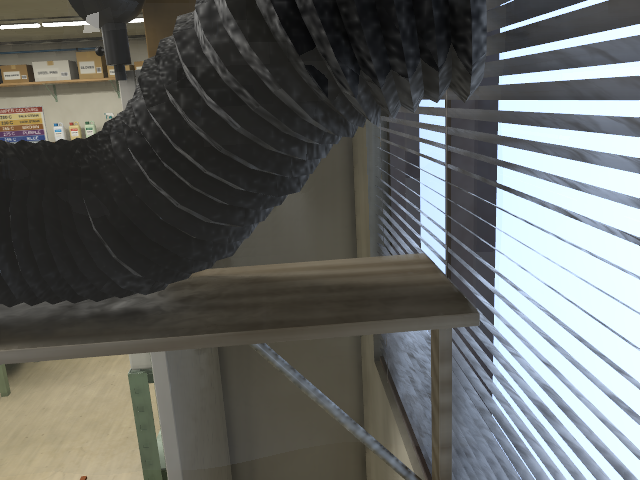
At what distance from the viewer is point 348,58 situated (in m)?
0.432

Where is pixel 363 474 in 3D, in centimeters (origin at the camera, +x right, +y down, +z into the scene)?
(14.4, 77.5, 186.5)

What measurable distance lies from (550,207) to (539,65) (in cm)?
12.2

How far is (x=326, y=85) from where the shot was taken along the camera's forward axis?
44.8 cm

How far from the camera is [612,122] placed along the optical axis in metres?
0.375

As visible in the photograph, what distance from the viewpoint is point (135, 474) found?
2.663m

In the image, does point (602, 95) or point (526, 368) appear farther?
point (526, 368)

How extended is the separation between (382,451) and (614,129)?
534 millimetres

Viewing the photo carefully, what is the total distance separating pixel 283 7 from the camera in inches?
16.71

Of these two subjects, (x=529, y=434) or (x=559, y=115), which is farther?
(x=529, y=434)

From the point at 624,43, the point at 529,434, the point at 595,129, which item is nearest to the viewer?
the point at 624,43

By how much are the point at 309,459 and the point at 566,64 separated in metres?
1.650

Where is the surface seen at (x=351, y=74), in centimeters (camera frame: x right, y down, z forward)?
(2.4, -12.9, 43.8)

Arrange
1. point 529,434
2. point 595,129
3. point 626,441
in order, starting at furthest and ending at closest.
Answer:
1. point 529,434
2. point 595,129
3. point 626,441

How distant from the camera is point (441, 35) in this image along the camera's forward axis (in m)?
0.422

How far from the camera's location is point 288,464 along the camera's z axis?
1837mm

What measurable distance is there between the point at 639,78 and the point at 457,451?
0.605 meters

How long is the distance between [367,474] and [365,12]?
1.704 m

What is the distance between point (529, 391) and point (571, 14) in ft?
1.110

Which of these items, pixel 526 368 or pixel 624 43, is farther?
pixel 526 368

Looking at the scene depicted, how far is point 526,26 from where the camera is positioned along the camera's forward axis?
1.564ft

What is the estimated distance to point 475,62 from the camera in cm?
43.1

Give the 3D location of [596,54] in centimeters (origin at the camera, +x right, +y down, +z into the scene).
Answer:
(19.2, -12.9, 39.3)
